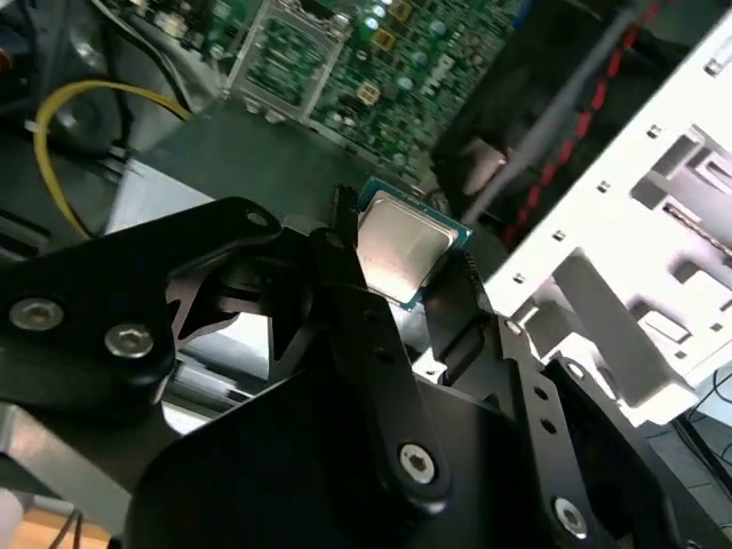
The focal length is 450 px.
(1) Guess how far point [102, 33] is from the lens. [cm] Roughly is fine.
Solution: Around 28 centimetres.
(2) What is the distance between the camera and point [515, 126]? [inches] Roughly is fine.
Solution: Around 7 inches.
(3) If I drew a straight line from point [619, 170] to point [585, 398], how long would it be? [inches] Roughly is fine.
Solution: Around 3 inches.
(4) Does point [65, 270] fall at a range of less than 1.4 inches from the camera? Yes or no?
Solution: No.
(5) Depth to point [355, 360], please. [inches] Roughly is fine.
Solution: Around 3 inches.
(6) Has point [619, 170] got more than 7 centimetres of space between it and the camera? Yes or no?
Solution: Yes.
